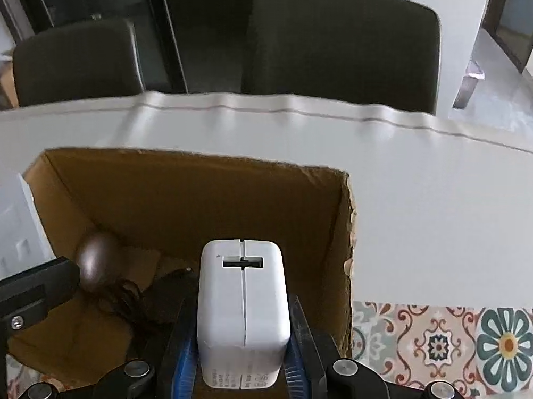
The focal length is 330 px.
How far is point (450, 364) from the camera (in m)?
0.240
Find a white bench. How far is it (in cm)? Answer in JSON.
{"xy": [448, 197], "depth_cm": 33.8}
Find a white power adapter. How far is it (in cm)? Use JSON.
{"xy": [243, 303], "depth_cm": 9.7}
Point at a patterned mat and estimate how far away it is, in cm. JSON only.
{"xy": [501, 346], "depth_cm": 23.6}
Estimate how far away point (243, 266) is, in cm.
10.8
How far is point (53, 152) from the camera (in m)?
0.219
